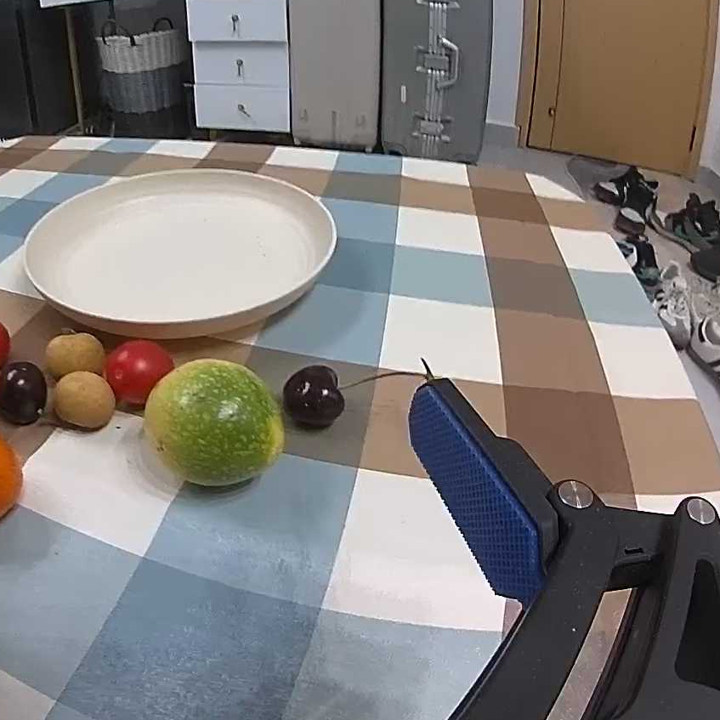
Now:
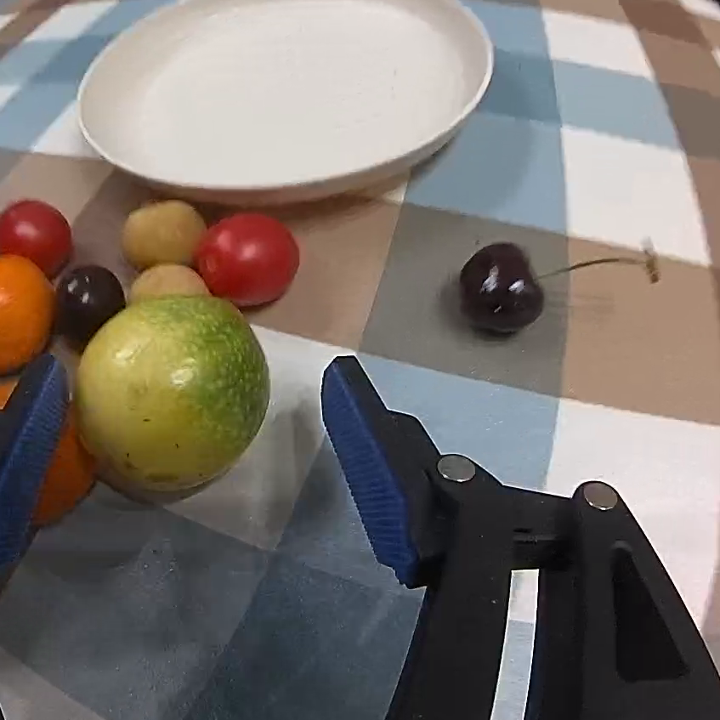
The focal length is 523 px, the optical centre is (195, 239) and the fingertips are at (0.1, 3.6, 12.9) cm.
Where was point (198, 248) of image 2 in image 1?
[102, 364]
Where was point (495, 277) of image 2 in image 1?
[307, 387]
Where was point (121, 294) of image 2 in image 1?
[45, 388]
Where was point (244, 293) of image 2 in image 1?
[134, 393]
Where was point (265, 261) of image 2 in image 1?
[152, 373]
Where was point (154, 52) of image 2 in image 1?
[86, 221]
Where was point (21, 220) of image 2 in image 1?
out of view
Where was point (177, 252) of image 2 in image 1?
[87, 364]
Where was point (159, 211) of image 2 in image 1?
[73, 338]
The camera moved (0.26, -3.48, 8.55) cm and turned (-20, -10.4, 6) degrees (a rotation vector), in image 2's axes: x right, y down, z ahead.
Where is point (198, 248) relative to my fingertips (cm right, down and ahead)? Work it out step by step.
Same point in image 1: (102, 364)
Lens distortion: small
Corrected for the turn = (102, 364) rotated by (20, 10.4, -6) degrees = (203, 182)
Shift in y = 182 - 248 = -66 px
Pixels from centre = 182 - 239 = -57 px
Depth = (focal length × move down - pixels from centre × move ahead) / shift = (523 × (-3.48) - (-57) × 8.55) / (-66) = (-1820.04 - (-487.35)) / (-66) = -1332.69 / (-66) = 20.2 cm
Right of the camera = (x - centre x) × depth / focal length = (198 - 195) × 20.2 / 523 = 0.1 cm
Down from the camera = (y - centre y) × depth / focal length = (248 - 239) × 20.2 / 523 = 0.3 cm
Offset = (right, down, depth) - fingertips = (0.1, 0.3, 20.2) - (0.1, 3.6, 12.9) = (0.0, -3.3, 7.3) cm
Between the fingers? no
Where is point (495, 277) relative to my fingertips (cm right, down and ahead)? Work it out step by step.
Same point in image 1: (307, 387)
Lens distortion: noticeable, but triangulation still works here
Corrected for the turn = (307, 387) rotated by (20, 10.4, -6) degrees = (413, 186)
Shift in y = 186 - 277 = -91 px
Pixels from centre = 186 - 239 = -53 px
Depth = (focal length × move down - pixels from centre × move ahead) / shift = (523 × (-3.48) - (-53) × 8.55) / (-91) = (-1820.04 - (-453.15)) / (-91) = -1366.89 / (-91) = 15.0 cm
Right of the camera ≈ 9.7 cm
Down from the camera ≈ 1.3 cm
Offset = (right, down, depth) - fingertips = (9.7, 1.3, 15.0) - (0.1, 3.6, 12.9) = (9.6, -2.3, 2.1) cm
Between the fingers? no
